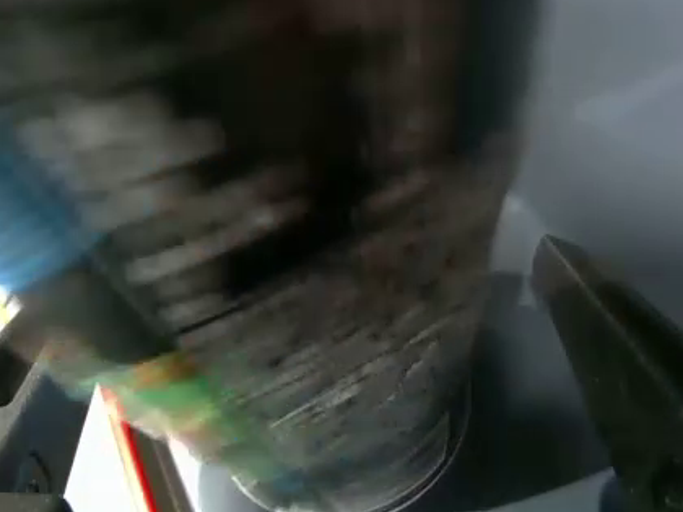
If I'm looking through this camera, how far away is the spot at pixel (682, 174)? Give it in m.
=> Along the camera's viewing axis, the spot at pixel (682, 174) is 0.168 meters out.
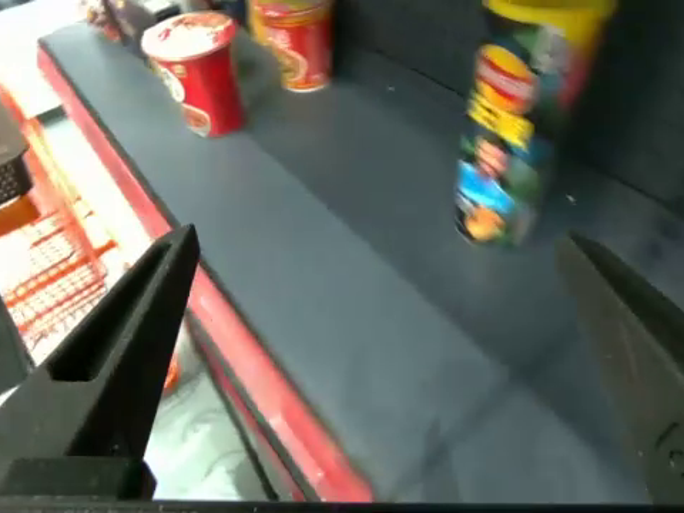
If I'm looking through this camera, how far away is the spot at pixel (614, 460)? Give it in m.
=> Along the camera's viewing axis, the spot at pixel (614, 460) is 0.289 meters out.
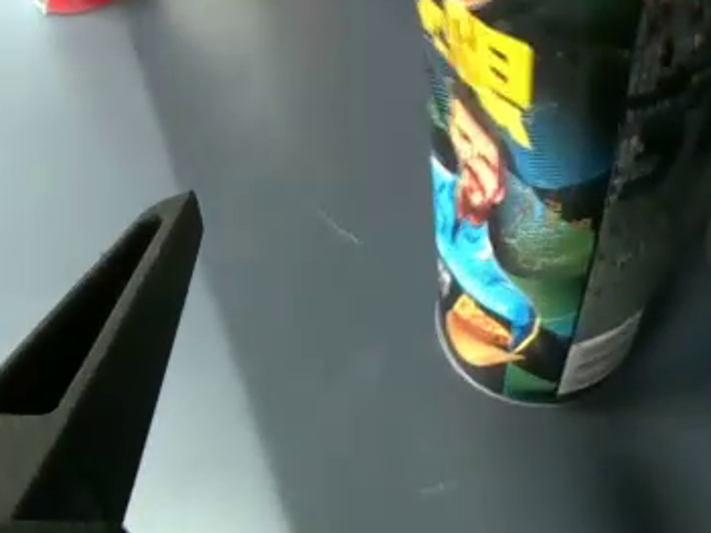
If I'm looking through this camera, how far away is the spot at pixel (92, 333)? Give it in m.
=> Along the camera's viewing axis, the spot at pixel (92, 333) is 0.094 meters out.
